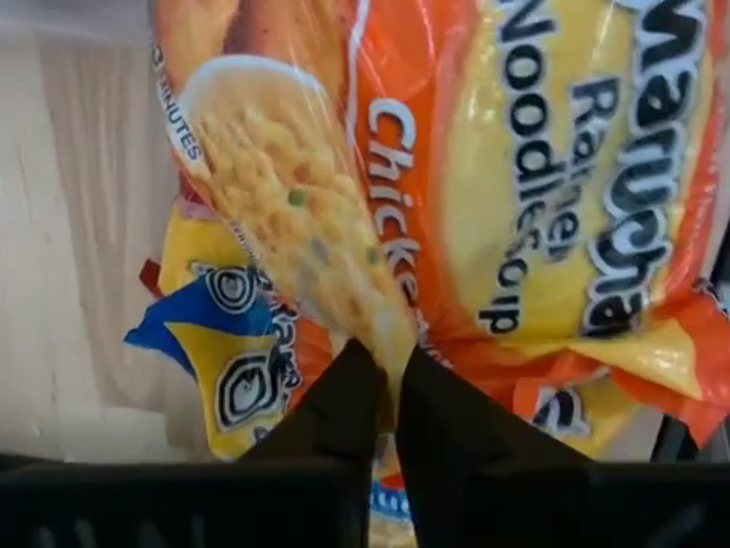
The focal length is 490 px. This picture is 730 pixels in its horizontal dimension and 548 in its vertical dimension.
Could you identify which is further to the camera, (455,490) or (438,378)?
(438,378)

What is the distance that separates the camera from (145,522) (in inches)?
1.36

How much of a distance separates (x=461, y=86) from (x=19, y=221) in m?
0.14

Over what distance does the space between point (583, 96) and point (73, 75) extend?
13.6 cm

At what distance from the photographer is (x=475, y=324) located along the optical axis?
0.11 m

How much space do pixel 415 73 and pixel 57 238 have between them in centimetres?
12.8

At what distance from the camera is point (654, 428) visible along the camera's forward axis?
161mm

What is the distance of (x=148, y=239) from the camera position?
0.505ft

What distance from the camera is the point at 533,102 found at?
9.9 centimetres

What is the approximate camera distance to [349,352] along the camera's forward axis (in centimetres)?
9.8

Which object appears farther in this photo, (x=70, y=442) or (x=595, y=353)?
(x=70, y=442)

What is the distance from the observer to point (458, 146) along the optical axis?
0.10 metres

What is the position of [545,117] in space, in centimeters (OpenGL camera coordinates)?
(3.6, 3.1, -10.0)

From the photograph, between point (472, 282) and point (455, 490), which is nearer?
point (455, 490)

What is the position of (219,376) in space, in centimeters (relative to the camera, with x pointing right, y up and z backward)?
(-3.7, -2.6, -12.2)

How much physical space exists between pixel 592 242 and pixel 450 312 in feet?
0.11

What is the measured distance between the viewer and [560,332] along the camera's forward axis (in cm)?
11.6

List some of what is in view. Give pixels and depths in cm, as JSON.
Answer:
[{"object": "orange chicken packet", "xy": [513, 181], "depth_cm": 10.3}, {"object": "blue-and-yellow packet", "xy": [225, 358], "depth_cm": 12.2}]
